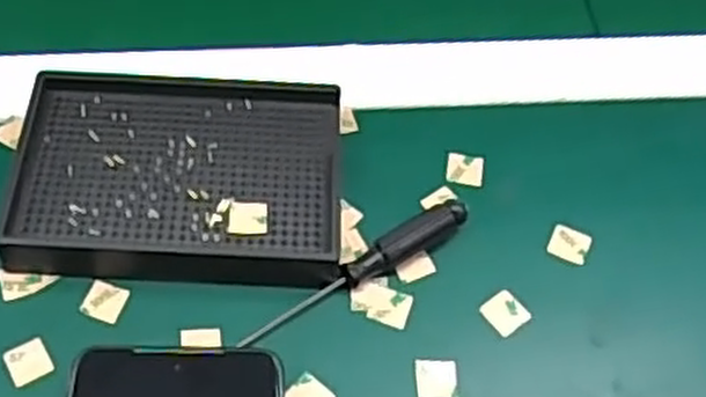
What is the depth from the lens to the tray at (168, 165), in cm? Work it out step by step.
Edge pixels: (15, 170), (340, 184)
Physical size across the view ~ 14.0 cm
Apparent size = sqrt((340 - 15)**2 + (184 - 170)**2) = 325 px
Focal length ~ 920 px
Depth = focal length * physical size / apparent size = 920 * 14.0 / 325 = 39.6 cm
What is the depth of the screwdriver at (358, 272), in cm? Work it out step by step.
Edge pixels: (235, 345), (468, 215)
Physical size across the view ~ 10.8 cm
Apparent size = sqrt((468 - 235)**2 + (345 - 215)**2) = 267 px
Depth = focal length * physical size / apparent size = 920 * 10.8 / 267 = 37.2 cm
